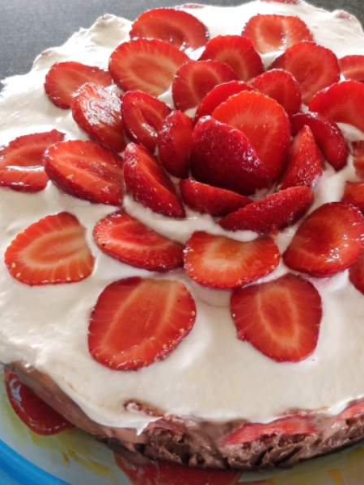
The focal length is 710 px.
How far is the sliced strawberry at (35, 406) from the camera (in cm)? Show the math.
Edges: (4, 369), (70, 428)
Actual size ≈ 4.2 cm
Apparent size = √((70 - 4)² + (428 - 369)²) = 89 px
Distance = focal length · actual size / apparent size = 710 · 4.2 / 89 = 33.5 cm
